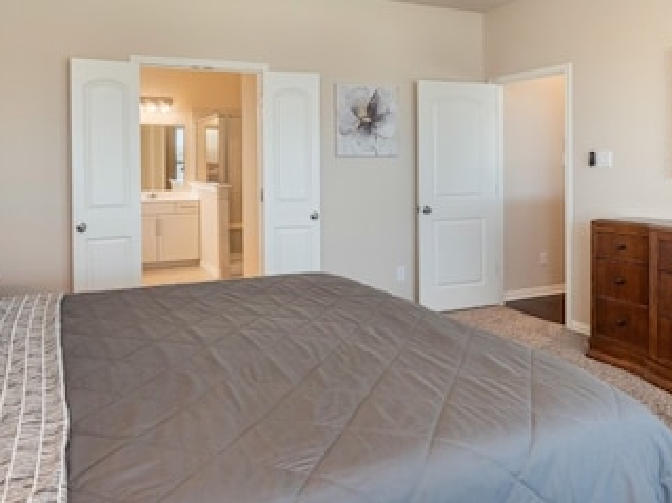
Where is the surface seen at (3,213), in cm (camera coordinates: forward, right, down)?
(370, -214, -26)

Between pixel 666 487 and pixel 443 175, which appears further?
pixel 443 175

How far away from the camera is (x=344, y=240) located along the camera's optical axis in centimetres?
480

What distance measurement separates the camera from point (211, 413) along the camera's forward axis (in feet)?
4.52

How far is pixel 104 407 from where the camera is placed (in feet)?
4.60

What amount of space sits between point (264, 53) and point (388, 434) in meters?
3.62

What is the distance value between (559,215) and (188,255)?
4248 mm

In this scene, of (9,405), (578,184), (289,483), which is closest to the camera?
(289,483)

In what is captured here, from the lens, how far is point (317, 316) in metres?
2.19

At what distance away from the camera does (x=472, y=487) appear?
1192mm

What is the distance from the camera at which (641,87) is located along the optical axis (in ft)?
12.6

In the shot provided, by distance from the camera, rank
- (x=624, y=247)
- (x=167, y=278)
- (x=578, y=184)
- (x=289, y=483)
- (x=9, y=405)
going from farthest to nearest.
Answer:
(x=167, y=278)
(x=578, y=184)
(x=624, y=247)
(x=9, y=405)
(x=289, y=483)

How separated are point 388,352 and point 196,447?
0.73 metres

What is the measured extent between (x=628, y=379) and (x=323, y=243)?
2.28 m

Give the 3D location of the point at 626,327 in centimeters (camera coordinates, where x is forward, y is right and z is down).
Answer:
(377, 181, 44)

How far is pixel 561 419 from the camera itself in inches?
53.5

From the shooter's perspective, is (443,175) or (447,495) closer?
(447,495)

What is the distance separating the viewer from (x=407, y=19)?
189 inches

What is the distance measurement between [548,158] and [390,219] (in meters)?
1.87

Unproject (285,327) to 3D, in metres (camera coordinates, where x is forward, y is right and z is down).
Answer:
(2.06, -0.18, 0.25)

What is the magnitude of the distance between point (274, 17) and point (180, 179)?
3.83m

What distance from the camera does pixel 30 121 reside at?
3686mm

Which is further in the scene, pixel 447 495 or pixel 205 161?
pixel 205 161
